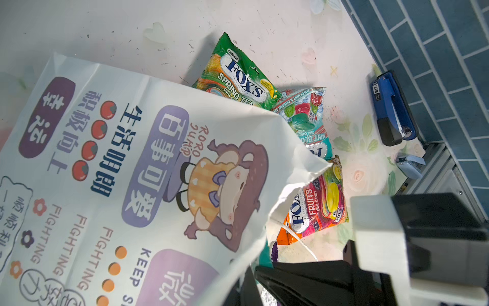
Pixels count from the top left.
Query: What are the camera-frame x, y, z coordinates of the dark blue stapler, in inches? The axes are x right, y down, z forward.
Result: (13.8, -4.8, 15.4)
